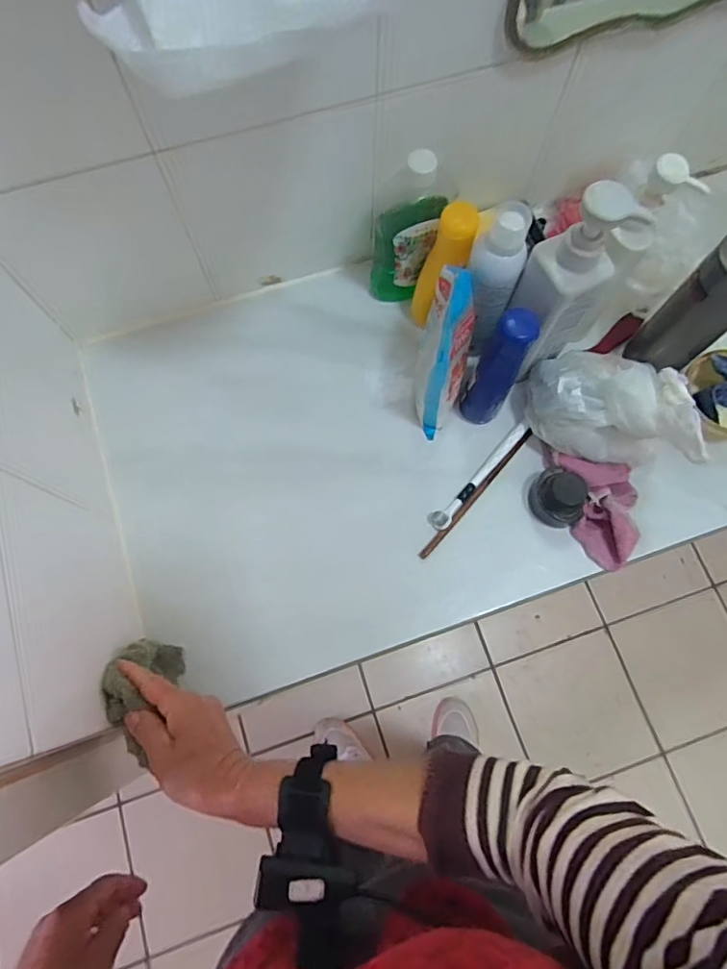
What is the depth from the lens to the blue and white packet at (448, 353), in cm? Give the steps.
Opposite edges: (459, 267), (428, 440)
True size across the line of sight ≈ 18.3 cm
Size in the image = √((459 − 428)² + (440 − 267)²) = 176 px
Focal length ≈ 540 px
Depth = focal length × true size ÷ size in the image = 540 × 18.3 ÷ 176 = 56.1 cm
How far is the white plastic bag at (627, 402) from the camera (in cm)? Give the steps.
Opposite edges: (525, 397), (701, 424)
True size across the line of sight ≈ 18.3 cm
Size in the image = √((701 − 525)² + (424 − 397)²) = 178 px
Depth = focal length × true size ÷ size in the image = 540 × 18.3 ÷ 178 = 55.5 cm
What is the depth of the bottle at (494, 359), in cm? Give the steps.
Opposite edges: (527, 310), (470, 423)
True size across the line of sight ≈ 13.2 cm
Size in the image = √((527 − 470)² + (423 − 310)²) = 127 px
Depth = focal length × true size ÷ size in the image = 540 × 13.2 ÷ 127 = 56.1 cm
